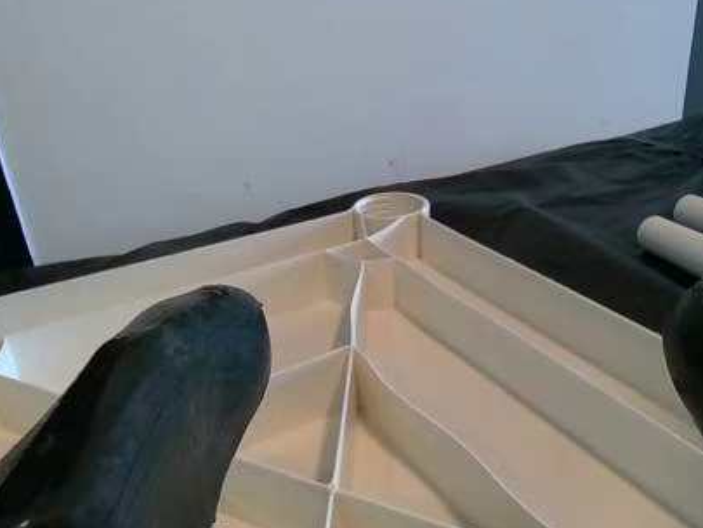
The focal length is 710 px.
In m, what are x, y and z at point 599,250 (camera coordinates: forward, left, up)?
(0.496, -0.181, 0.010)

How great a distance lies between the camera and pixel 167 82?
0.606m

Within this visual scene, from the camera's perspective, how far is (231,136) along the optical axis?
0.643m

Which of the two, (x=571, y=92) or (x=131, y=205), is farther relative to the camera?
(x=571, y=92)

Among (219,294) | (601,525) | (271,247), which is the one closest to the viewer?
(219,294)

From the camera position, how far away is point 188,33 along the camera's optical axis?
601 millimetres

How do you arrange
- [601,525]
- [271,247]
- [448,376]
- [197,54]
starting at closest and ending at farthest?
[601,525] < [448,376] < [271,247] < [197,54]

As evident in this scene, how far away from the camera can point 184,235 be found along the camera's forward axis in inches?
25.53

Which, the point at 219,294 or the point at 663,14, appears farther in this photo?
the point at 663,14

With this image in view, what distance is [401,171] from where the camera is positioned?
737mm

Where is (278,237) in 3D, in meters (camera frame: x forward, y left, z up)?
(0.493, 0.050, 0.018)

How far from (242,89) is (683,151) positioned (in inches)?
19.29

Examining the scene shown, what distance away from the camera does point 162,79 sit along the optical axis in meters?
0.604

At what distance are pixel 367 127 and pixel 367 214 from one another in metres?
0.210

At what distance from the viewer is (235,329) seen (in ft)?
0.303

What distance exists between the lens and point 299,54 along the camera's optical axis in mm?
647

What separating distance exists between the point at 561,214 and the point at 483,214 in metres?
0.075

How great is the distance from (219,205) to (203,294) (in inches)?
22.65

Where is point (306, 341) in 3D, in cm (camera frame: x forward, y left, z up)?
(39.6, 2.5, -4.4)

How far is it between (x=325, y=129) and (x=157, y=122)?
157 mm

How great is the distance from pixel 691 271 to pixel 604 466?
24.3cm

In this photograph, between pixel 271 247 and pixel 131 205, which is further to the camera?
pixel 131 205

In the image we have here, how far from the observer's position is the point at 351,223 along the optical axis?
518 mm
